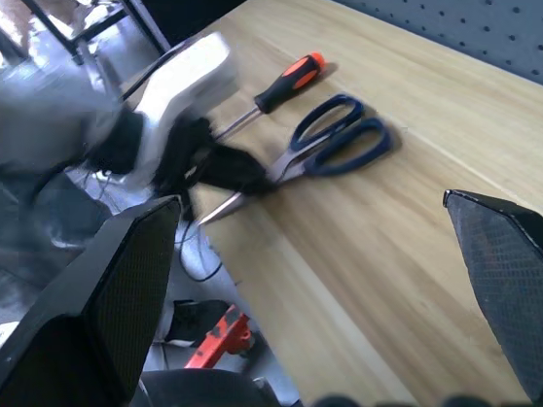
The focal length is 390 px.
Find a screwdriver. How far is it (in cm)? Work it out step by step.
Pixel: (307, 67)
Endpoints: (236, 130), (322, 55)
Size in pixels = sqrt((322 - 236)^2 + (130 - 55)^2) = 114 px
True size: about 12.0 cm
Distance from the camera = focal length * true size / size in pixels = 390 * 12.0 / 114 = 41.1 cm
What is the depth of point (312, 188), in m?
0.326
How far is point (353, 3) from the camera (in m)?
0.478
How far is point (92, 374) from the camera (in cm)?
6.5
